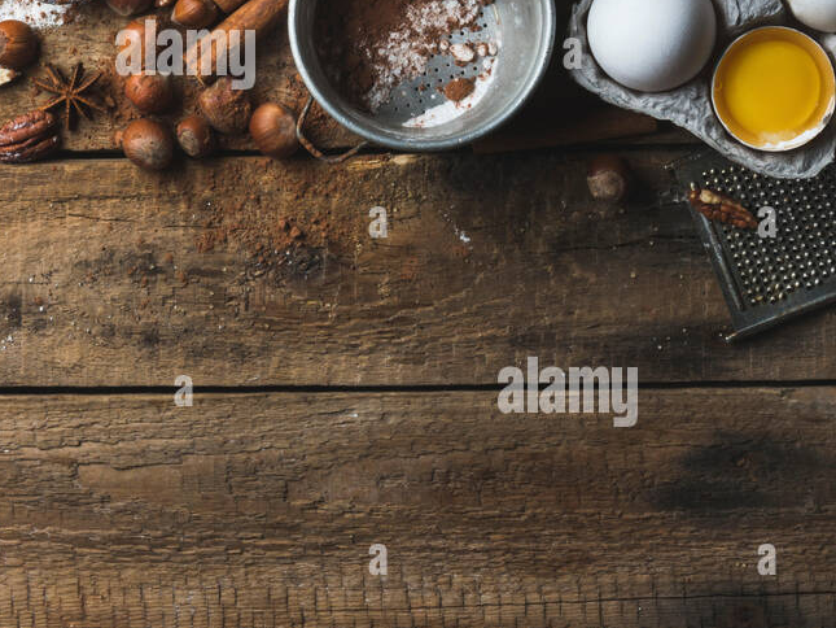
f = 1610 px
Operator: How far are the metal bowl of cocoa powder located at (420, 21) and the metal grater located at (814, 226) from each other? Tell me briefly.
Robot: Around 156 millimetres, point to point.
